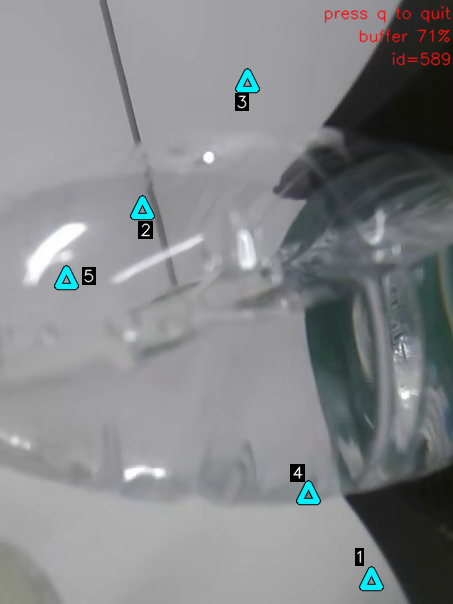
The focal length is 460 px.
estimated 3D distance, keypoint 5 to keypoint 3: 17.4cm
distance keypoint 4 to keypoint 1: 7.1cm
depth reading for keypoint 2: 31.2cm
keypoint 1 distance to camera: 20.7cm
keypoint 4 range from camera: 27.7cm
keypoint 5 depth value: 31.4cm
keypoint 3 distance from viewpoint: 29.6cm
